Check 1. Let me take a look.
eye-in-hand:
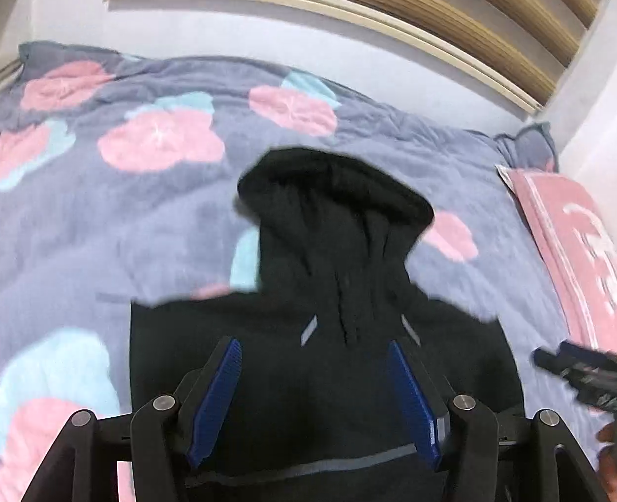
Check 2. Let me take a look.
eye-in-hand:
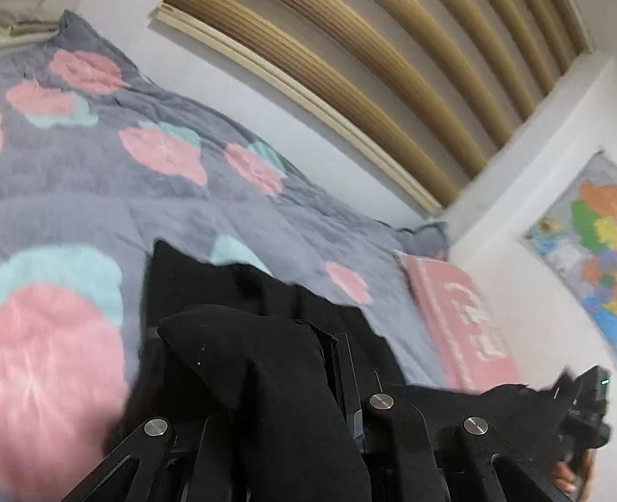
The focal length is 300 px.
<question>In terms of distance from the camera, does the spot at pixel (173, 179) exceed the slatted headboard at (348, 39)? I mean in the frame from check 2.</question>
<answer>nope</answer>
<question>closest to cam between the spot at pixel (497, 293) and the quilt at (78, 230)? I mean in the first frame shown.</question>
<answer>quilt at (78, 230)</answer>
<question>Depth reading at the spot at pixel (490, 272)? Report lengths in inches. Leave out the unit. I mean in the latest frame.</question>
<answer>45.0</answer>
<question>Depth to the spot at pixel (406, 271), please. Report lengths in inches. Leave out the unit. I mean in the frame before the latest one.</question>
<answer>16.2</answer>
